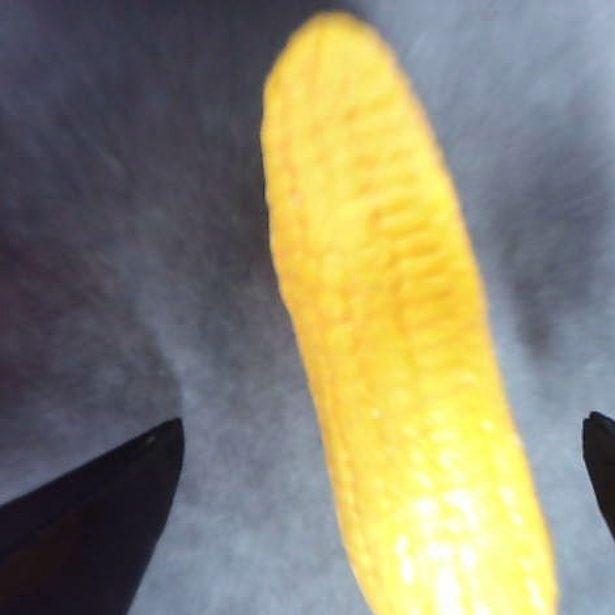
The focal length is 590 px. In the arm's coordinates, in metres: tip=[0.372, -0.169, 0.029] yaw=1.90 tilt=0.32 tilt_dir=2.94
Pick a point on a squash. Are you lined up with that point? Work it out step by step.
Squash: pixel (395, 353)
Going straight down, the gripper lands at: (385, 435)
Offset right in the image ≈ -0.001 m
Offset up in the image ≈ 0.022 m
Image right, in the arm's axes = (cos(yaw), sin(yaw)) = (cos(1.90), sin(1.90)) = (-0.323, 0.946)
Image up, in the arm's axes = (-sin(yaw), cos(yaw)) = (-0.946, -0.323)
Move = offset right * image right + offset up * image up = -0.001 * (-0.323, 0.946) + 0.022 * (-0.946, -0.323) = (-0.020, -0.008) m
Goal = tip + move = (0.372, -0.169) + (-0.020, -0.008) = (0.352, -0.177) m
Length of the move = sqrt((-0.020)^2 + (-0.008)^2) = 0.022 m
Lined up (within 0.02 m)? 0.022 >= 0.02, so no
